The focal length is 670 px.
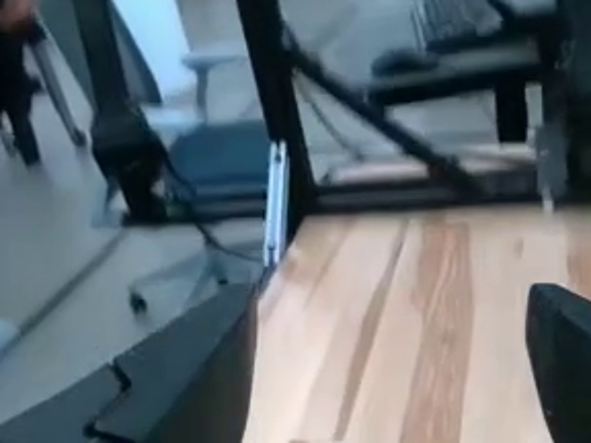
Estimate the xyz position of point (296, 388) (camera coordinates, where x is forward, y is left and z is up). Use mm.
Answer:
(598, -2, -147)

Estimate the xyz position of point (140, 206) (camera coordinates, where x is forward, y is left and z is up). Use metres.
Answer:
(0.961, 0.218, 0.023)

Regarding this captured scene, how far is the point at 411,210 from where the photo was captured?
0.845 m

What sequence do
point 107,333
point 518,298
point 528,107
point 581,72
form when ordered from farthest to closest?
1. point 107,333
2. point 528,107
3. point 581,72
4. point 518,298

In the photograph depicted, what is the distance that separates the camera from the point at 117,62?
0.888 meters

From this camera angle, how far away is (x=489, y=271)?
68.7 cm

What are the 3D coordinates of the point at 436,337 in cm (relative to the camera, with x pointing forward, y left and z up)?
(61.3, -13.0, -10.6)

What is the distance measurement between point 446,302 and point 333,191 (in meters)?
0.290

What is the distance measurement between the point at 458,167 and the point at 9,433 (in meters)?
0.786

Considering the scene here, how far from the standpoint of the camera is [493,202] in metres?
0.806

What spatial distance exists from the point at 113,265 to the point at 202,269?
60.6 centimetres

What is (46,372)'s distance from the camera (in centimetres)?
216.4

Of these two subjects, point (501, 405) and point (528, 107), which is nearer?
point (501, 405)

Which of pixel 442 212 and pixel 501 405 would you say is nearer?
pixel 501 405

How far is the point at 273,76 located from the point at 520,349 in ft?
1.388

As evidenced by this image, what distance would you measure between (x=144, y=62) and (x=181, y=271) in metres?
0.748

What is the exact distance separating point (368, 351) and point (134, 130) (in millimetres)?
480

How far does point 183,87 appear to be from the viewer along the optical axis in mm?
2297

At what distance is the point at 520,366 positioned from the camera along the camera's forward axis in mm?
556

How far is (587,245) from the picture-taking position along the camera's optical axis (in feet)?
2.258

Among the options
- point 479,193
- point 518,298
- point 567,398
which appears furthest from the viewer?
point 479,193

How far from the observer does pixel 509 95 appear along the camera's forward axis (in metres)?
1.169

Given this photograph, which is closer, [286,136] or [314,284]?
[314,284]
